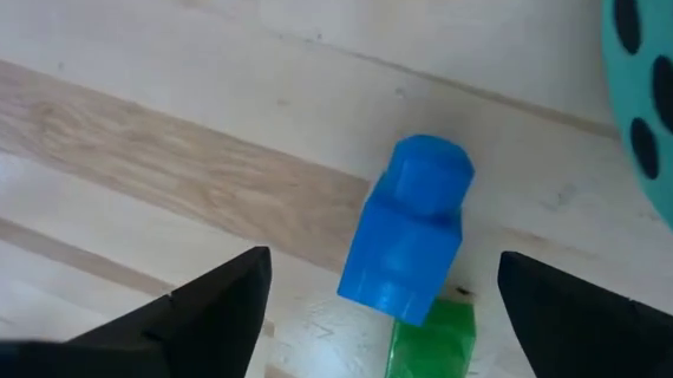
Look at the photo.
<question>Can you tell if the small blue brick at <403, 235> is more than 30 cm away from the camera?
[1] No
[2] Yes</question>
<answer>1</answer>
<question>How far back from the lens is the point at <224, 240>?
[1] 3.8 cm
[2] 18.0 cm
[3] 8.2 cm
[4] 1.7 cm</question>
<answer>2</answer>
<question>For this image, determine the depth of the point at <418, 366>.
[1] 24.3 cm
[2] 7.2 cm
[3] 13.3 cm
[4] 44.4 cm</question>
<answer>3</answer>
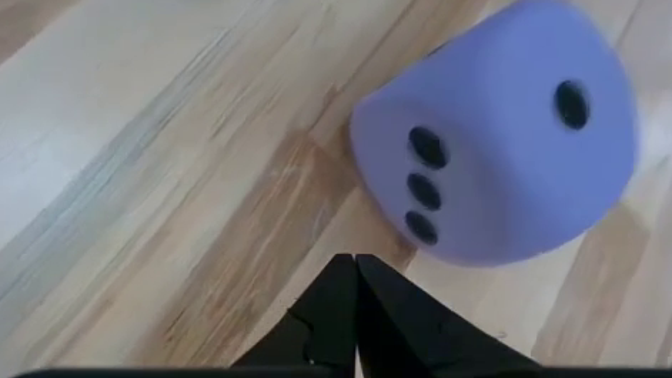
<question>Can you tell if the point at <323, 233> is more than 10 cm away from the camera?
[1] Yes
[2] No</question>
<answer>1</answer>
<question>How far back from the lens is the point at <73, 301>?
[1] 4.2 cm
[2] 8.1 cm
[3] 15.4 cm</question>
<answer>3</answer>
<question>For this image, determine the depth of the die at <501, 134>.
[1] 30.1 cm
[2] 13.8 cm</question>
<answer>2</answer>
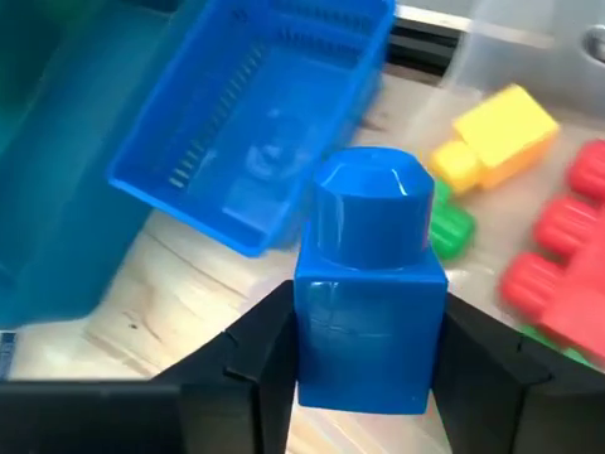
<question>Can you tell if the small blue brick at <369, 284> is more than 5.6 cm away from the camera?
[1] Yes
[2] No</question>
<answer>1</answer>
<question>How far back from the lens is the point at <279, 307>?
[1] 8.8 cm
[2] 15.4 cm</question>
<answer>1</answer>
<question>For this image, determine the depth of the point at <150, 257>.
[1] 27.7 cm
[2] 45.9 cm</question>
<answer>1</answer>
